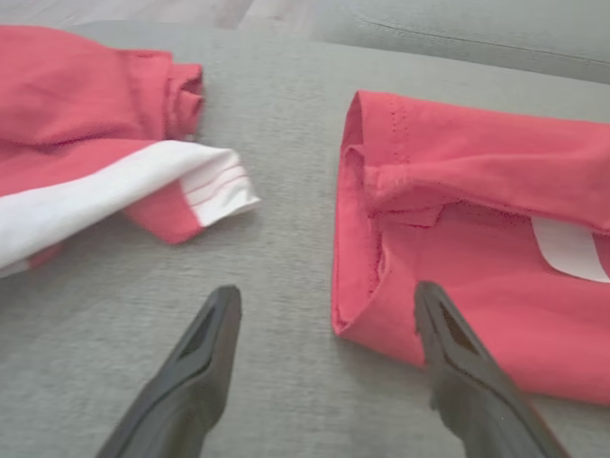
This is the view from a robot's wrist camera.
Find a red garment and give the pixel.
x=605, y=311

